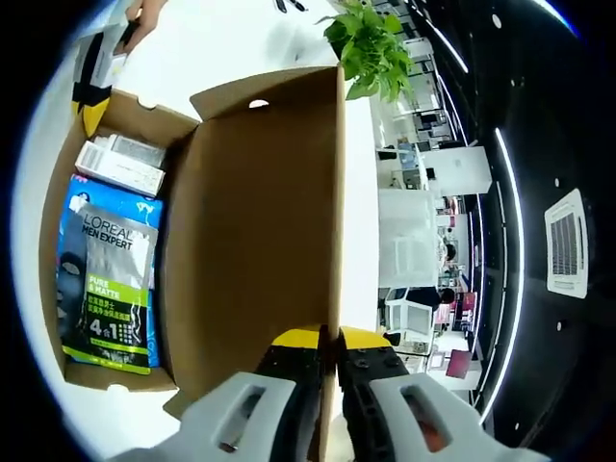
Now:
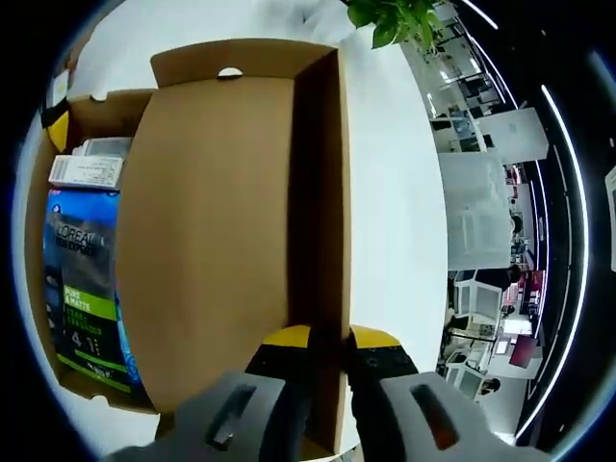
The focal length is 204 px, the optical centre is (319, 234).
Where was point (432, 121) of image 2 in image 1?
[379, 151]
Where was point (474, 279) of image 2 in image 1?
[404, 299]
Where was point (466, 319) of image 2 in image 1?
[398, 335]
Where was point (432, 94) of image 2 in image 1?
[384, 124]
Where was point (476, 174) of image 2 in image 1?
[413, 206]
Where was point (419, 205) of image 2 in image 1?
[357, 231]
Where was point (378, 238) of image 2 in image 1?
hidden
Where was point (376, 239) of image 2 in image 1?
hidden
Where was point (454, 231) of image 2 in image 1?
[386, 254]
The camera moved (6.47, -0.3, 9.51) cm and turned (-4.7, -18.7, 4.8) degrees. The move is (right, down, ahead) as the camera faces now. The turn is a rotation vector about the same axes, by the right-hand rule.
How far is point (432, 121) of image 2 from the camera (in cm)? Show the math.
Same point in image 1: (379, 151)
Lens distortion: too large to triangulate
Depth by eye ≈ 254.4 cm
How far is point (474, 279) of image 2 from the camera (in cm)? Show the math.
Same point in image 1: (404, 299)
Lens distortion: too large to triangulate
Depth by eye ≈ 175.8 cm
